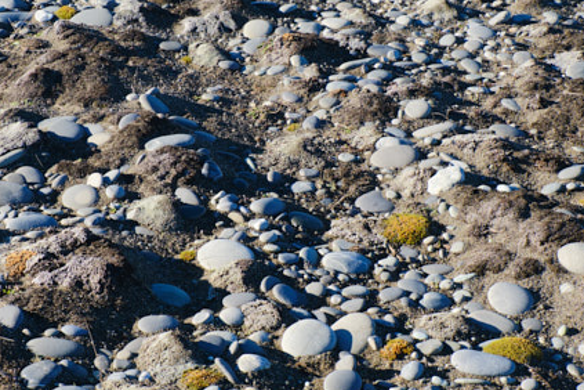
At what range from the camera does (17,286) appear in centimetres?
494

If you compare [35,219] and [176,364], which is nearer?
[176,364]

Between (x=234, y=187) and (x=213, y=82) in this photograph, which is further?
(x=213, y=82)

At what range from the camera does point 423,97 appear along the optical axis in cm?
714

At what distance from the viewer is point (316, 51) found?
303 inches

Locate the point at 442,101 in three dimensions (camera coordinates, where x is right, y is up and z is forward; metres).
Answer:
(1.28, 0.79, 7.16)

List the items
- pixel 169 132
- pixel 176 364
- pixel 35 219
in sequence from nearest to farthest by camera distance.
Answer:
pixel 176 364 → pixel 35 219 → pixel 169 132

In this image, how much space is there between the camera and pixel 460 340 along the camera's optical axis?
485 centimetres

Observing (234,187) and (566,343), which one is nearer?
(566,343)

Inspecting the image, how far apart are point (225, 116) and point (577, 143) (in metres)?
2.83

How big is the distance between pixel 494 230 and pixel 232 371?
2167mm

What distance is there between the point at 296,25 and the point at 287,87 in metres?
1.16

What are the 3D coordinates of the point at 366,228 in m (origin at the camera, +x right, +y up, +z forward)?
(0.51, -0.23, 5.75)

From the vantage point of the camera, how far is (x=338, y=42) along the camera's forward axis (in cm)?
790

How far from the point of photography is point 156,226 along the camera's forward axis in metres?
5.59

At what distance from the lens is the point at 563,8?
8.77 m

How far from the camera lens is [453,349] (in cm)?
477

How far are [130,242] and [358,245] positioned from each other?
152 cm

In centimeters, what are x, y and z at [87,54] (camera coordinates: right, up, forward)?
(-185, 127, 735)

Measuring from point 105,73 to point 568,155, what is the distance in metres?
3.89

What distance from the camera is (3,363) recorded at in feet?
14.3

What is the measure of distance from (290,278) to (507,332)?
1328mm

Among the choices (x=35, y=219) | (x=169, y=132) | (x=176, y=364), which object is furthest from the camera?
(x=169, y=132)
